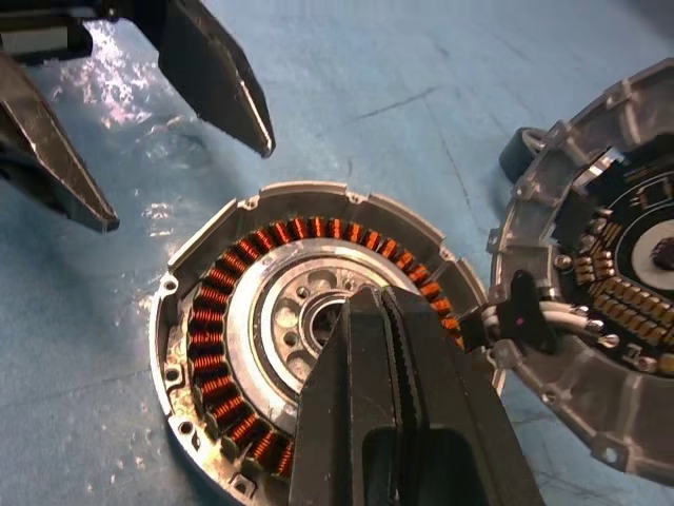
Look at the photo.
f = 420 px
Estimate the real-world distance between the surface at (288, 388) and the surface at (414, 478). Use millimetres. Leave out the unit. 51
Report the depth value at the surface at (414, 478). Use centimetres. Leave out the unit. 6.2
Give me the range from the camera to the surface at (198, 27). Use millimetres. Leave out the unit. 131
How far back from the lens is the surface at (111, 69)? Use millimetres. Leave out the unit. 192
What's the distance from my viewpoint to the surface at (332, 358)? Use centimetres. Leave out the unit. 7.5
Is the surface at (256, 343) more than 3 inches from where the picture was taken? Yes.
